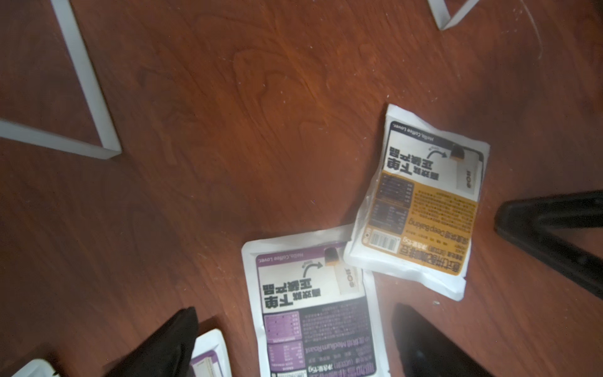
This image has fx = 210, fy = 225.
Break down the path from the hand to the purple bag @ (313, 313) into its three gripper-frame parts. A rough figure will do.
Right 1 cm, down 6 cm, forward 5 cm.
